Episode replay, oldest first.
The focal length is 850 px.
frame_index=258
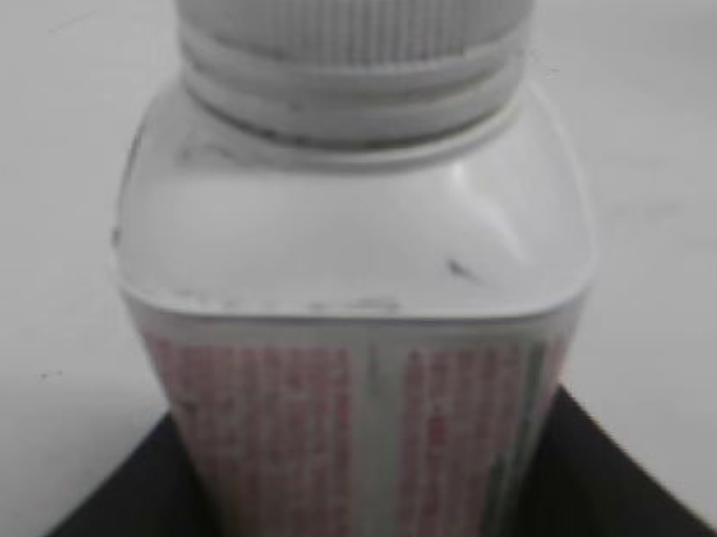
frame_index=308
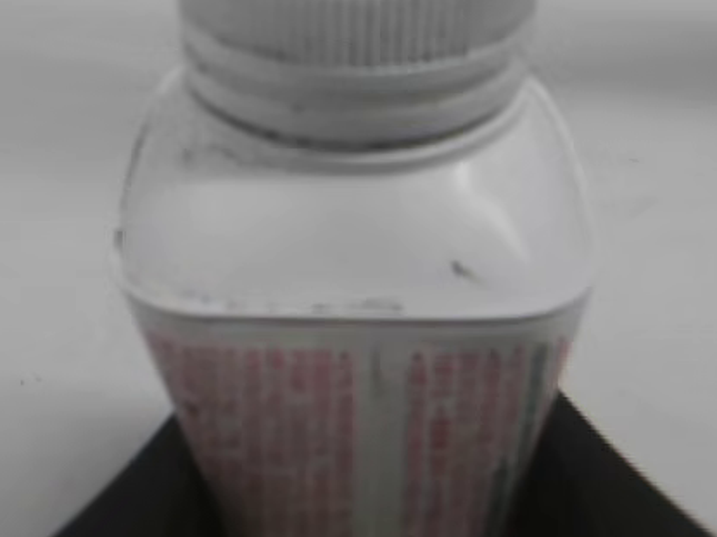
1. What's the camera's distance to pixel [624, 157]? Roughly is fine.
12 in
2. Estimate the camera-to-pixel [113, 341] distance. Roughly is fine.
9 in
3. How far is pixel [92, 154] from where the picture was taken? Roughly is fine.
12 in
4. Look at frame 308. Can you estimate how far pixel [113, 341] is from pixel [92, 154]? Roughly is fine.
4 in
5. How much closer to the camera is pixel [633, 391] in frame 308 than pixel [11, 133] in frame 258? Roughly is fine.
4 in
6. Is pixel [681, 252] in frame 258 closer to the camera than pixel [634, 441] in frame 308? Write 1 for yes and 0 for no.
0
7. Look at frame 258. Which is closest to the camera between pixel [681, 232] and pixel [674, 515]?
pixel [674, 515]
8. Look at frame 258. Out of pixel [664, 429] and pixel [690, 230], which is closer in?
pixel [664, 429]
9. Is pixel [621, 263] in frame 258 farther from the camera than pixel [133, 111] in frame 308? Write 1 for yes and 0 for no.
0
